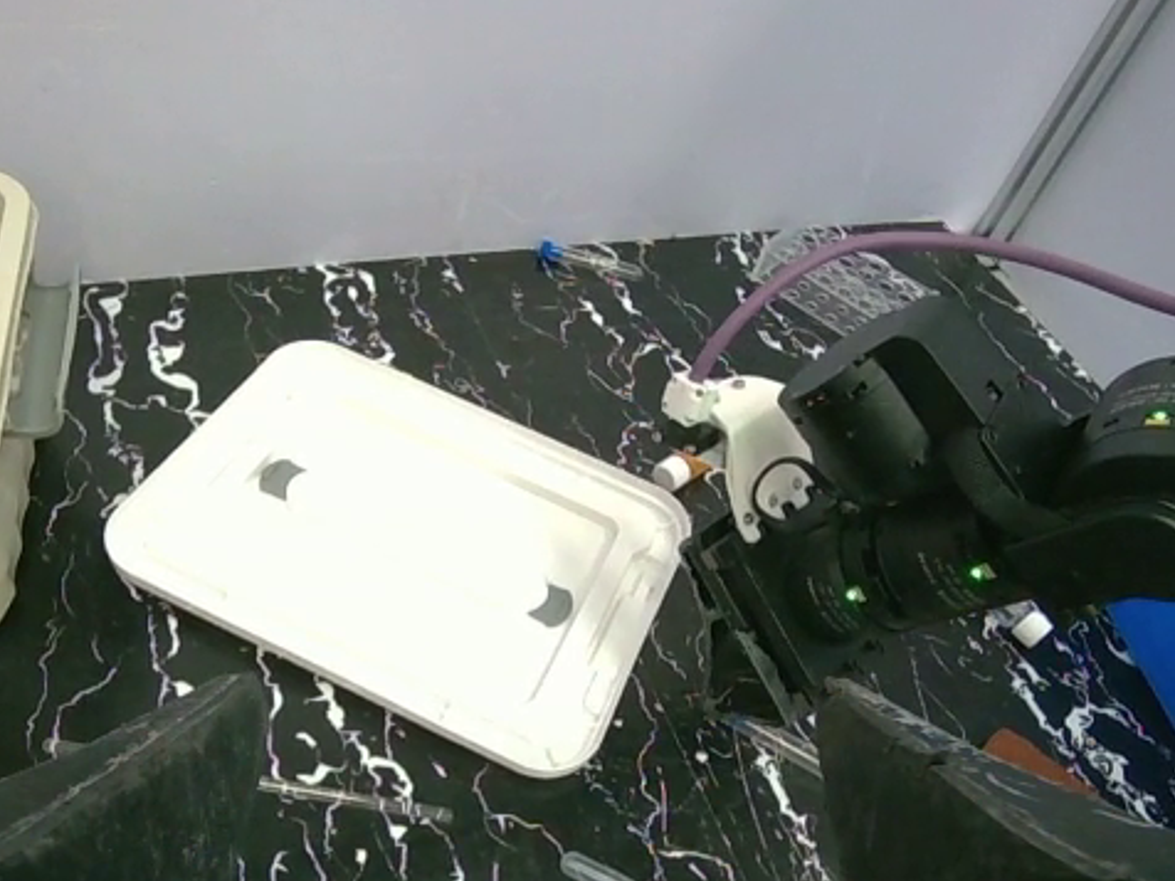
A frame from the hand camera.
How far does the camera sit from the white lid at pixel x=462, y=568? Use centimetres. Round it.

about 57cm

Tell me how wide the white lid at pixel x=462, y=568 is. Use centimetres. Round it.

about 29cm

